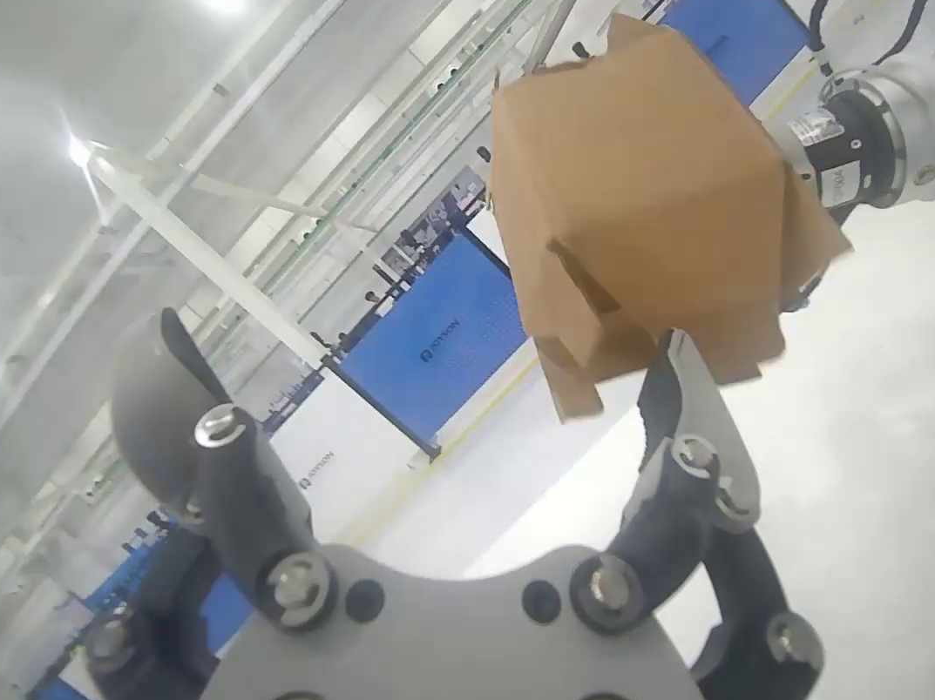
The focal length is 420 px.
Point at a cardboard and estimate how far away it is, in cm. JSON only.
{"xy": [647, 206], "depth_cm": 13.6}
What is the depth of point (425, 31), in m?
5.11
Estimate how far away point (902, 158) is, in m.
0.20
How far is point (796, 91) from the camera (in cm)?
286.8
